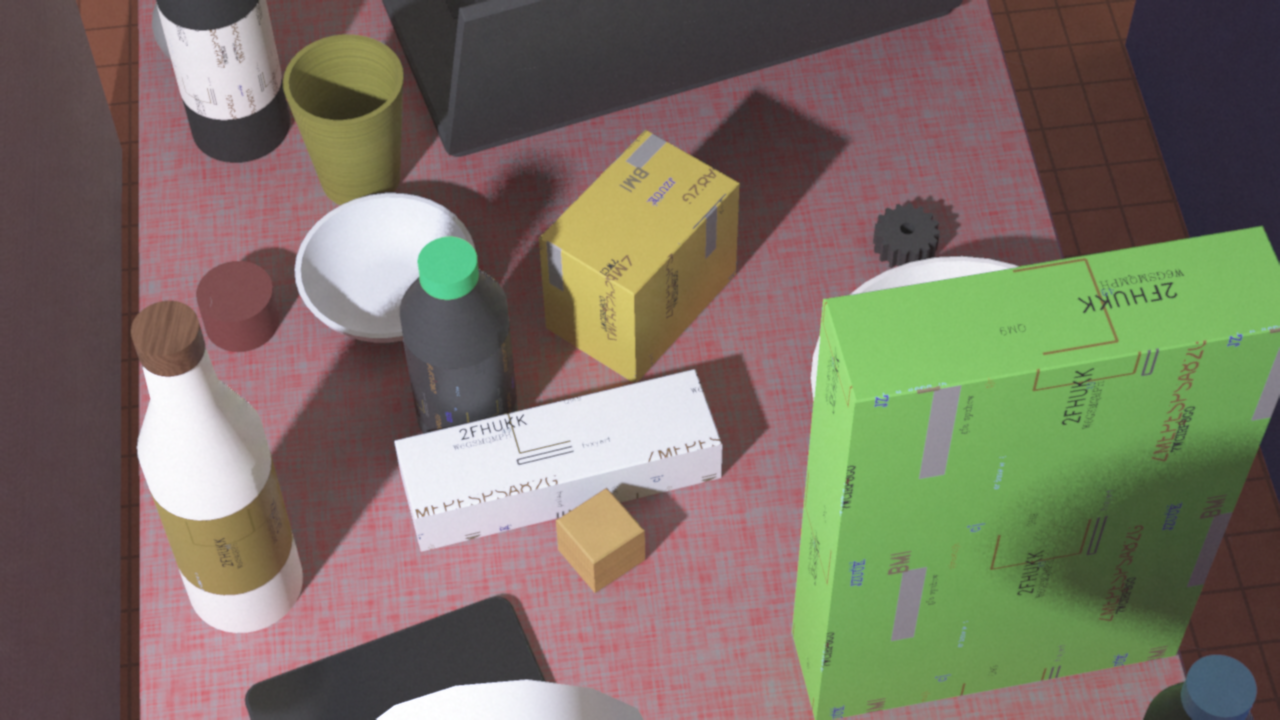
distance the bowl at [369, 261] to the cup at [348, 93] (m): 0.10
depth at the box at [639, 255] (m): 1.20
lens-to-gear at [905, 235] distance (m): 1.30
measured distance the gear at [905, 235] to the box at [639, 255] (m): 0.18
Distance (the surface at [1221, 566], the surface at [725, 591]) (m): 0.91
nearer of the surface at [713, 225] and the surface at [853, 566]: surface at [853, 566]
